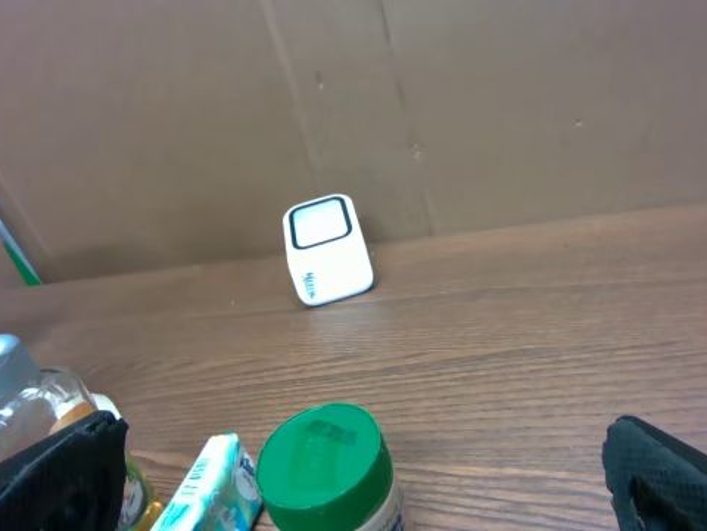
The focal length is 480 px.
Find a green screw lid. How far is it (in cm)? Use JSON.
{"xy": [324, 462], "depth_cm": 23.0}
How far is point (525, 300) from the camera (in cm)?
46.0
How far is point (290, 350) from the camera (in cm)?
48.5
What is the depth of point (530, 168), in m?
0.580
